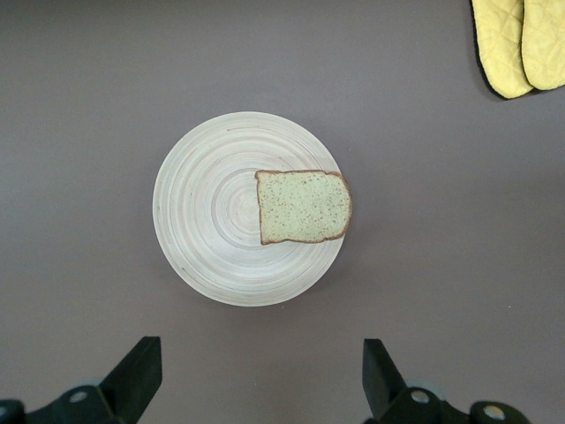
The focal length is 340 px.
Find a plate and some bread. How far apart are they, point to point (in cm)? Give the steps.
Plate: at (205, 196), depth ≈ 54.0 cm
Bread: at (305, 205), depth ≈ 51.0 cm
Gap across the image ≈ 15.6 cm
Depth gap = 54.0 − 51.0 = 3.0 cm
Total distance = √(gap across the image² + depth gap²) = √(15.6² + 3.0²) = 15.9 cm
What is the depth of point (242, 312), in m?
0.577
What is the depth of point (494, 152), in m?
0.537
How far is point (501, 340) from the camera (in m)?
0.581
